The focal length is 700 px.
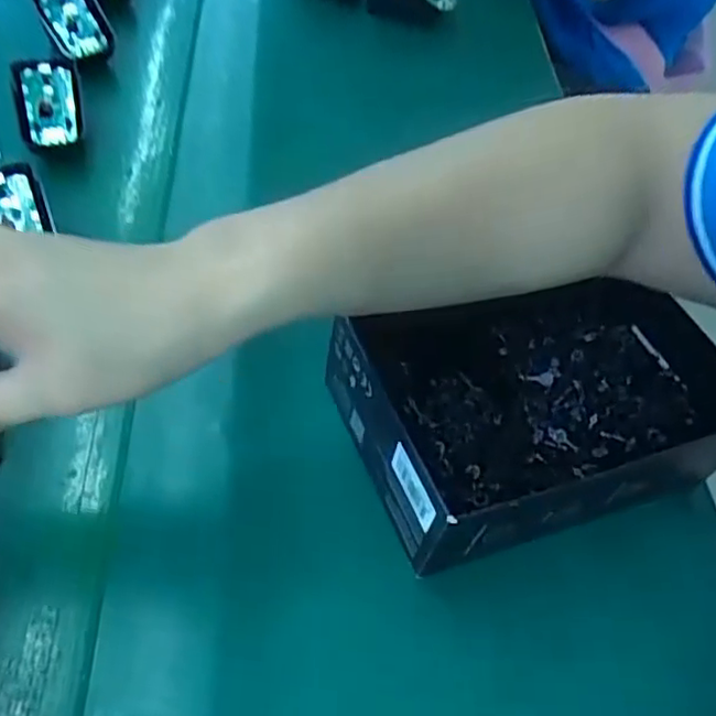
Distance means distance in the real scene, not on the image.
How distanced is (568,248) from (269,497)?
184 mm

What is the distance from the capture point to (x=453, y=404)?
0.348 meters

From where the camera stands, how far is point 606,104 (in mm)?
296

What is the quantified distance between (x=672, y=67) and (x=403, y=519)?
84.5 cm

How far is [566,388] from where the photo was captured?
38.3 centimetres

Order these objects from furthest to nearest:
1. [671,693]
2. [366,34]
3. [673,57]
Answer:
[673,57]
[366,34]
[671,693]

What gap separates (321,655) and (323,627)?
0.014m

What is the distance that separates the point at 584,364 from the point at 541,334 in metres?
0.029

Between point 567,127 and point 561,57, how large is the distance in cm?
60.8

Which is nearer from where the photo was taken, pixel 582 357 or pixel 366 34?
pixel 582 357

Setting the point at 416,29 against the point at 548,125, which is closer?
the point at 548,125

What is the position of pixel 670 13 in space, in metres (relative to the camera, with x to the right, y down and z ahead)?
(0.338, -0.371, 0.824)

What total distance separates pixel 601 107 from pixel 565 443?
0.492ft

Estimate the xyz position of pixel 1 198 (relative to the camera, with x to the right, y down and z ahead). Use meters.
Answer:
(-0.205, -0.091, 0.394)

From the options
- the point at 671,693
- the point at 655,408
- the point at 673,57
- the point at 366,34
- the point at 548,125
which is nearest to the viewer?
the point at 548,125

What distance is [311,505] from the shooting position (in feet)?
1.157

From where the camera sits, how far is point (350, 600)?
0.335 metres

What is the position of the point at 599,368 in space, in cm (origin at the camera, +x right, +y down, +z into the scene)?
(12.9, 0.7, 38.7)

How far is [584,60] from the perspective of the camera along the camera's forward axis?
2.782ft

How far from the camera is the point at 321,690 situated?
308mm

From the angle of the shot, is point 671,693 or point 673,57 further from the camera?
point 673,57

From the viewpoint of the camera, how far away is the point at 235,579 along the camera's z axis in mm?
335

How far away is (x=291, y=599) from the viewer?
0.334 m
